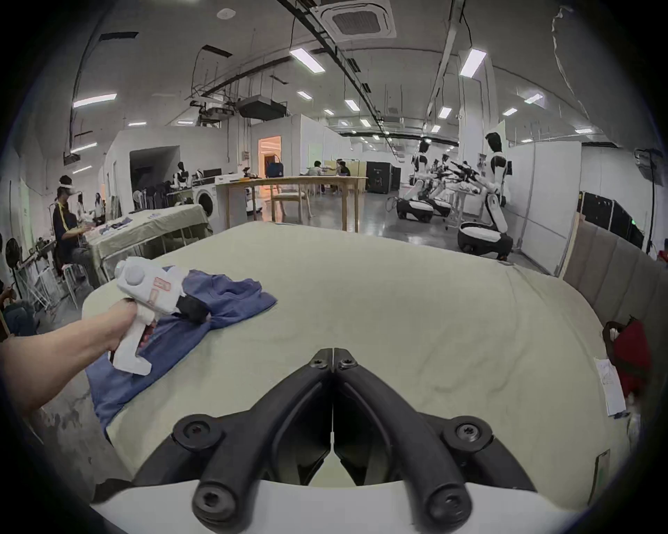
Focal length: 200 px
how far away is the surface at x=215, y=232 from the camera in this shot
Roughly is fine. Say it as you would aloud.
Two hundred forty-two centimetres
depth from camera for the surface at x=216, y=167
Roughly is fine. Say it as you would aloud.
Six hundred five centimetres
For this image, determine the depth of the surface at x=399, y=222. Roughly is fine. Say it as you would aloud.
Three hundred forty-six centimetres
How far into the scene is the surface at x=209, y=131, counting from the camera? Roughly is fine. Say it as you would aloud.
Five hundred thirty centimetres
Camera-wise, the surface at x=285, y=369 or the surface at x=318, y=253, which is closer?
The surface at x=285, y=369
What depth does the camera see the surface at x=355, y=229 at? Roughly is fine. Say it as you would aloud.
Two hundred fifty centimetres
